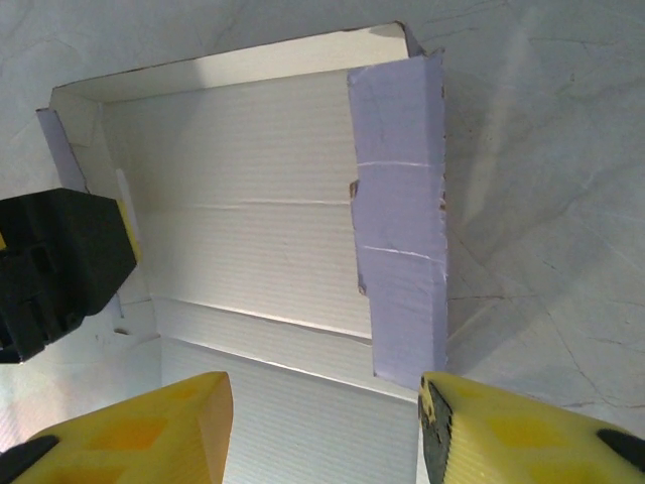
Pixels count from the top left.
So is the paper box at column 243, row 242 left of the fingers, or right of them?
Left
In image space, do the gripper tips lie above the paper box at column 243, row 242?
No
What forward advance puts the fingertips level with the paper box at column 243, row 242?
14.0 cm
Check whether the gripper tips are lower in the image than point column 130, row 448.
No
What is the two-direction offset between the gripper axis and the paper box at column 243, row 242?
4.6 cm left, then 2.9 cm down
